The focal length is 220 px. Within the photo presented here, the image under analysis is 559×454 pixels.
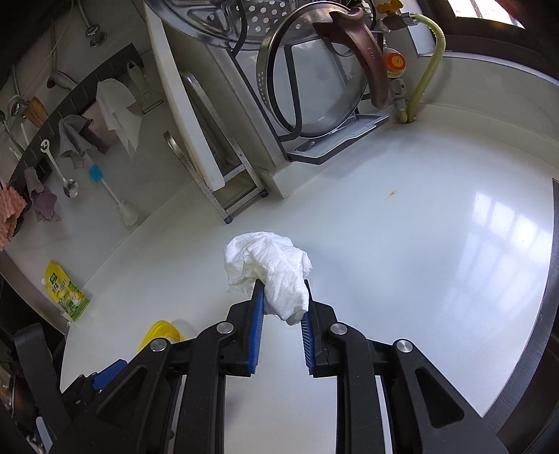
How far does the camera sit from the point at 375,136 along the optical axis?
33.0cm

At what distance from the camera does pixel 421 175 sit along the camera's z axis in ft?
0.709

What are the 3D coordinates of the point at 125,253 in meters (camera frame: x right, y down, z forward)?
(-0.403, 0.039, 0.452)

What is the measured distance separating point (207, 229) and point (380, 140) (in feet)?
1.102

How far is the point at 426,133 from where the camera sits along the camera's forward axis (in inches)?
10.80

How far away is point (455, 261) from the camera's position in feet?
0.434

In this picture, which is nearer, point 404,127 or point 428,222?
point 428,222

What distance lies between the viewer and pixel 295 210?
0.274m

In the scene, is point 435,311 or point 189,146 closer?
point 435,311

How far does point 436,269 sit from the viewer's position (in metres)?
0.138

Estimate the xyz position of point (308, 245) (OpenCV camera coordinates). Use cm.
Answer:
(2.8, 0.7, 22.2)

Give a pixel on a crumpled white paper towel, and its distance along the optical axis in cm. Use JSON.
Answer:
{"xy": [276, 272], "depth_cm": 10.3}

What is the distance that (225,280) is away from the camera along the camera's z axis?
0.780 feet

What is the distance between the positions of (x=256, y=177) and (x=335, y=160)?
5.07 inches

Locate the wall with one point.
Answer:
(70,157)

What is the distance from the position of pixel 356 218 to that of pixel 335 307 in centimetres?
10.1

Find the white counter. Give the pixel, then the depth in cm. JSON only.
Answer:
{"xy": [402, 244], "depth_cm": 17.0}

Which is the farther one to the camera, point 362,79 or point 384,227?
point 362,79

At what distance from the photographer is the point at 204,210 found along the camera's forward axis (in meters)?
0.410

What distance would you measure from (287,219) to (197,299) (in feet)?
0.489
